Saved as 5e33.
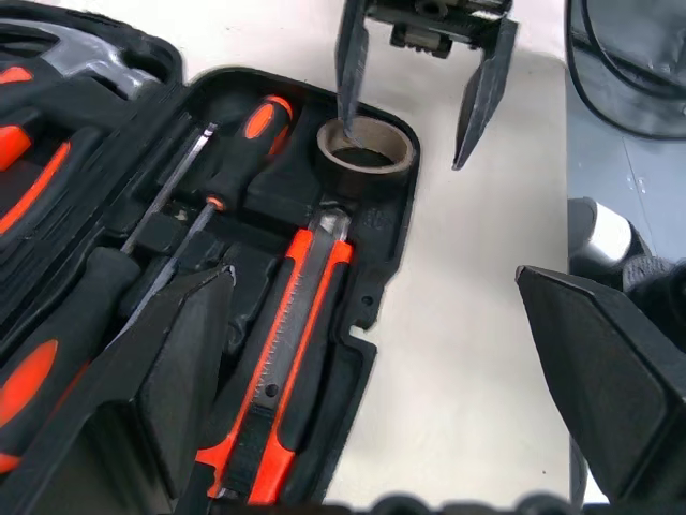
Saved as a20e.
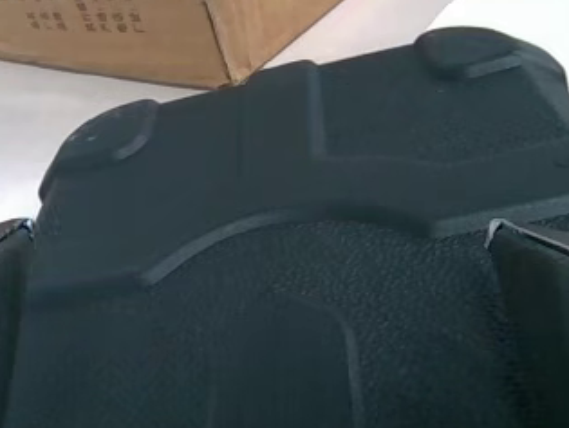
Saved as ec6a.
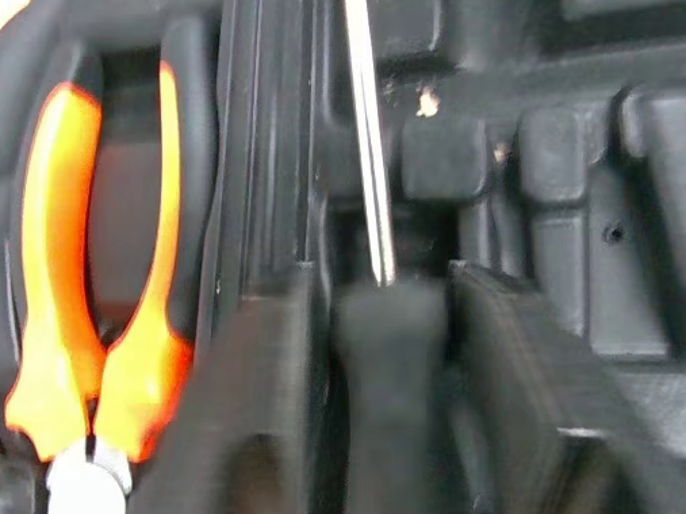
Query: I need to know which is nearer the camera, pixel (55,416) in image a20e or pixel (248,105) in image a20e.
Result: Pixel (55,416) in image a20e is the nearer one.
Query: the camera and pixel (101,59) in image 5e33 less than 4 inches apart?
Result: No
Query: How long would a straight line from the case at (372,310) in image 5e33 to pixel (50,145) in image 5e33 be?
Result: 7.1 inches
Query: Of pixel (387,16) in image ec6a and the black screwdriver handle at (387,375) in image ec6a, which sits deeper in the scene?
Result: I'd go with pixel (387,16) in image ec6a.
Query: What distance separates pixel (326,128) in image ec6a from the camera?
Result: Around 4.4 inches.
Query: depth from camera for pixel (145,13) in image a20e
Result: About 11.7 inches from the camera.
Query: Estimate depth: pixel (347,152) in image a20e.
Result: I'd say 5.5 inches.
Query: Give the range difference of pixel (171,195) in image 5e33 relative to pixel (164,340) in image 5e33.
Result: That's about 5.4 inches.
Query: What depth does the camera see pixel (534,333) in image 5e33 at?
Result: The camera is 3.7 inches from pixel (534,333) in image 5e33.
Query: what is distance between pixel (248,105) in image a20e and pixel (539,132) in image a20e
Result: 2.6 inches or so.
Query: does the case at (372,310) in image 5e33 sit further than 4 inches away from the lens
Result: Yes
